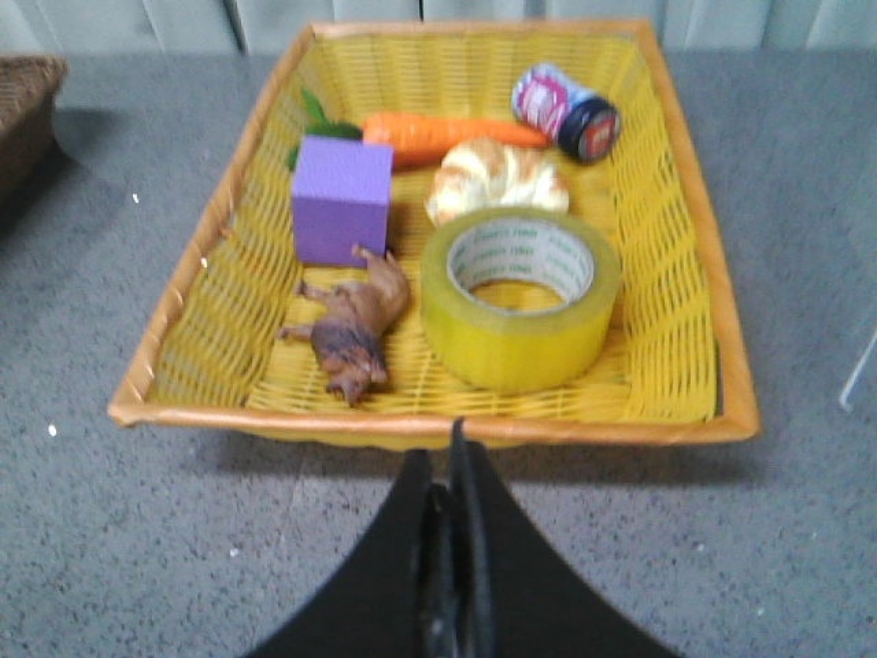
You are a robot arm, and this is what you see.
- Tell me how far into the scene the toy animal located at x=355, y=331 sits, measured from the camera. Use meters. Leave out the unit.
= 0.370
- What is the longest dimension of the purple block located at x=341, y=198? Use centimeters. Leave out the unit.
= 8.3
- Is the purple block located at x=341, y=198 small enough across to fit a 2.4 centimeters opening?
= No
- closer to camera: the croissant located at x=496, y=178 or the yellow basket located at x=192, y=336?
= yellow basket
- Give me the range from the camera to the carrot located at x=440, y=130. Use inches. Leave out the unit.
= 20.0
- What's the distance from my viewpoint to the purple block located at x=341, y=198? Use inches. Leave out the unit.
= 16.2
